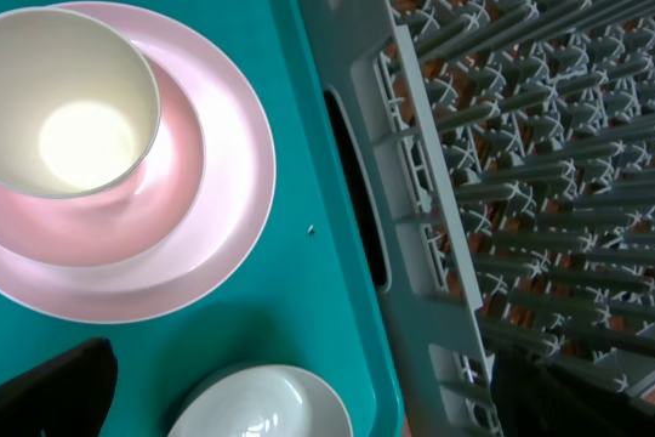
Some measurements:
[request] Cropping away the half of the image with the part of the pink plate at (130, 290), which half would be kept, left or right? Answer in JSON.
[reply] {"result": "right"}
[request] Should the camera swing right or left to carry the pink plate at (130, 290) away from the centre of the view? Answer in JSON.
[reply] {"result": "right"}
